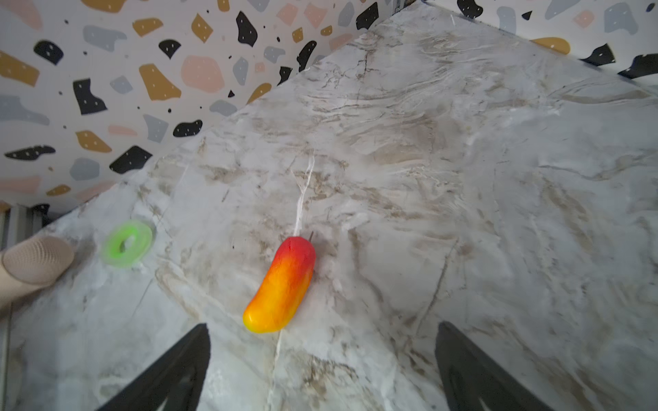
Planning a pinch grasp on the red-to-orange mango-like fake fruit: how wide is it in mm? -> 36
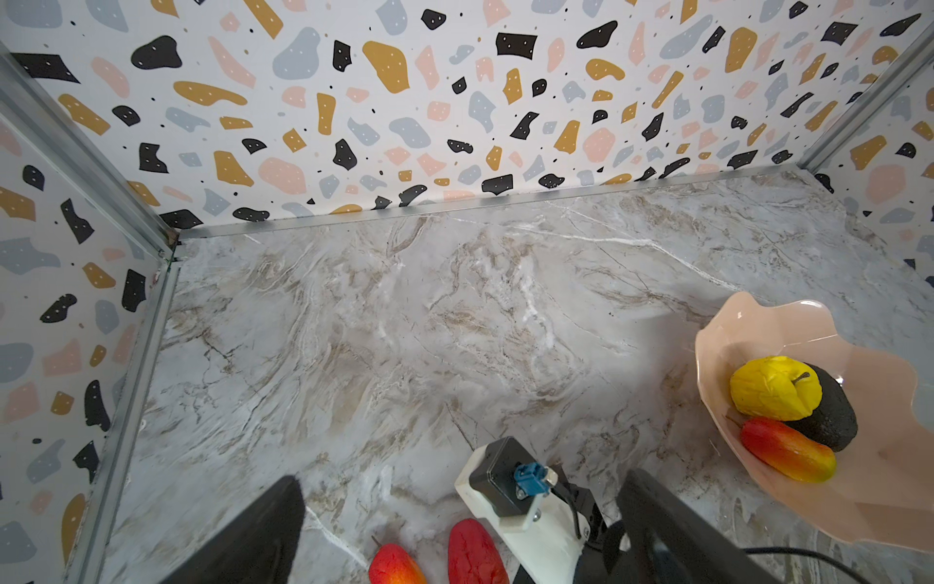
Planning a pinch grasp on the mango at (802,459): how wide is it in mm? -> 42
